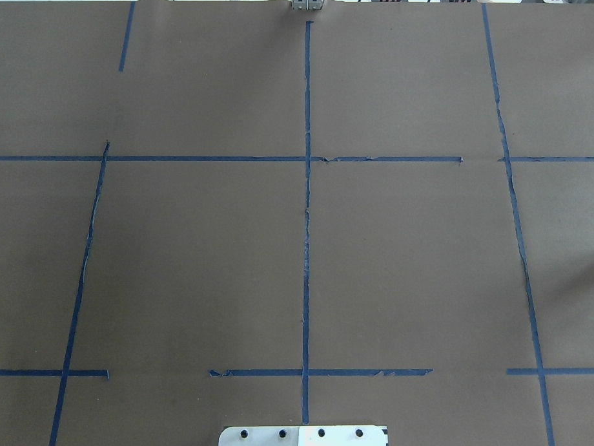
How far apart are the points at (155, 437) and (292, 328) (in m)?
0.271
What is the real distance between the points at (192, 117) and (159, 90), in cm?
9.8
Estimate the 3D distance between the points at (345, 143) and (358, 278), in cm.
27.3
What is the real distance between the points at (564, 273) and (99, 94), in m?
0.980
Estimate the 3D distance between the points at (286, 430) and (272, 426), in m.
0.023
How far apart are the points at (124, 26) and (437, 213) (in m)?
0.793
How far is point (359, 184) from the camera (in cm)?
88.2
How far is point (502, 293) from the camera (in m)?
0.803
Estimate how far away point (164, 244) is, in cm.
83.1
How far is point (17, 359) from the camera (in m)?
0.759
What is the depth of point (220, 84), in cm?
95.6
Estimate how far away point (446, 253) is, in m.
0.826
